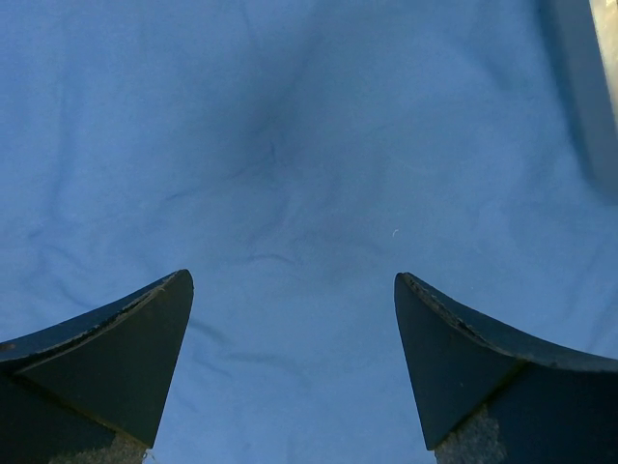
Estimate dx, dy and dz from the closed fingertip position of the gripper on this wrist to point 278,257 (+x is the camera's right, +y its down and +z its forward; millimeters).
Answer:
(-15, -2, 121)

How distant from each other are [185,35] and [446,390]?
0.720ft

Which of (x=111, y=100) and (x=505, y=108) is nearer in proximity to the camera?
(x=111, y=100)

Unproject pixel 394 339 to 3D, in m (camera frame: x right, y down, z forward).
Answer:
(0.071, 0.084, 0.308)

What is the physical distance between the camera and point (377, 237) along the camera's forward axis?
0.272 m

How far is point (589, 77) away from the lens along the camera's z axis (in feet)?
0.791

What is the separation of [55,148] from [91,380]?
20.2 cm

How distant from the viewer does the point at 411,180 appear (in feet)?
0.846

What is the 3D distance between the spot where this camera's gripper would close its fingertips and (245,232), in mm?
119

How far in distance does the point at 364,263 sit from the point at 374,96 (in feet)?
0.378

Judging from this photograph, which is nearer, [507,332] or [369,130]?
[507,332]

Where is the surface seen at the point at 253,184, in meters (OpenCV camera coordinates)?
(-0.035, -0.034, 0.249)

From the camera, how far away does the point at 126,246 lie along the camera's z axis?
25.6 cm

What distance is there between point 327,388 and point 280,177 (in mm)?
185

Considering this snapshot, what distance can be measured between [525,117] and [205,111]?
20.7 cm

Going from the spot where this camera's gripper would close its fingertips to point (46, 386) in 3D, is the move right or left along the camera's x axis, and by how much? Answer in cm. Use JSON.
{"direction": "left", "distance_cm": 4.2}

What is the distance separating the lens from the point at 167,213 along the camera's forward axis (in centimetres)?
25.0

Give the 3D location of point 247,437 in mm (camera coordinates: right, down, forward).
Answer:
(-52, 177, 333)

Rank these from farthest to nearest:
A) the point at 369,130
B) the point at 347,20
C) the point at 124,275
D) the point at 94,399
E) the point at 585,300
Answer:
the point at 585,300
the point at 124,275
the point at 369,130
the point at 347,20
the point at 94,399

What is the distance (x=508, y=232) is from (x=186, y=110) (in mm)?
239

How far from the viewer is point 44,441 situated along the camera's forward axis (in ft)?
0.227

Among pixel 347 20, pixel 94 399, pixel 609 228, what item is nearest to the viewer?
pixel 94 399

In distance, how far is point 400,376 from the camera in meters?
0.324

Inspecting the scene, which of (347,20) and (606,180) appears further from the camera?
(606,180)

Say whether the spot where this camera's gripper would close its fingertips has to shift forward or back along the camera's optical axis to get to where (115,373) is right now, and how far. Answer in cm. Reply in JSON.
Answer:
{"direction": "back", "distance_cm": 5.9}

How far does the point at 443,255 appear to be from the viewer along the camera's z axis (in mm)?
282

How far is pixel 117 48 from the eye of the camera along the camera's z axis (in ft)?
0.699
